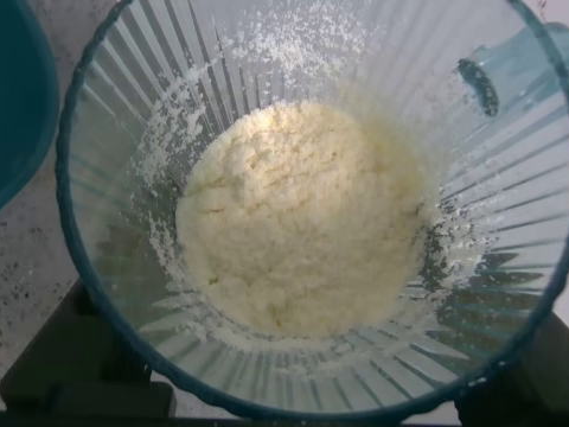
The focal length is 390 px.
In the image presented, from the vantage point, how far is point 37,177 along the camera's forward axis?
8.82 inches

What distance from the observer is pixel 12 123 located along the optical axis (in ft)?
0.541

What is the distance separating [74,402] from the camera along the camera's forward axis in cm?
6.3

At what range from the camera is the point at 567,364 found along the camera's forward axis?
0.074 metres

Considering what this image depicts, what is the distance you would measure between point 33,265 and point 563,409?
0.822 ft

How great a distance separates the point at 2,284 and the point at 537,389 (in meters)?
0.247

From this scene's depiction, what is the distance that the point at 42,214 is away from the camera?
22.6 cm

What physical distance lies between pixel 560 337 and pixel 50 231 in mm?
250

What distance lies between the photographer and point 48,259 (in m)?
0.227

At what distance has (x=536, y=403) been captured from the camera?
0.070 metres

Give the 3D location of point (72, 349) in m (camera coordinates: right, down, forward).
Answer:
(-0.041, 0.027, 0.072)

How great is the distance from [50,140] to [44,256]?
101 millimetres

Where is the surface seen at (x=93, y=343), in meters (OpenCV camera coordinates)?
(-0.038, 0.026, 0.074)

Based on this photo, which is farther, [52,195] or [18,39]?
[52,195]

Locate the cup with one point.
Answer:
(121, 273)

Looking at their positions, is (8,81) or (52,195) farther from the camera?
(52,195)

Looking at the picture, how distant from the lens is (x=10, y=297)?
210 millimetres
